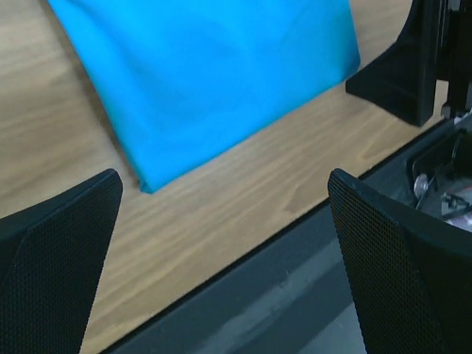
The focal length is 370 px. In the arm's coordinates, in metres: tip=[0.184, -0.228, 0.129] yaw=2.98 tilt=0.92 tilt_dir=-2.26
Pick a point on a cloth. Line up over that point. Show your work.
Cloth: at (202, 11)
Spot straight below the gripper: (138, 146)
Gap right in the picture ≈ 0.047 m
Gap up in the picture ≈ 0.089 m
Picture right, in the arm's axes = (cos(yaw), sin(yaw)) = (cos(2.98), sin(2.98)) = (-0.987, 0.161)
Picture up, in the arm's axes = (-sin(yaw), cos(yaw)) = (-0.161, -0.987)
Move = gap right × picture right + gap up × picture up = 0.047 × (-0.987, 0.161) + 0.089 × (-0.161, -0.987) = (-0.061, -0.080) m
New position = tip + move = (0.184, -0.228) + (-0.061, -0.080) = (0.123, -0.308) m
Distance to move = √((-0.061)² + (-0.080)²) = 0.101 m
Lined up already (within 0.02 m)? 0.101 ≥ 0.02, so no
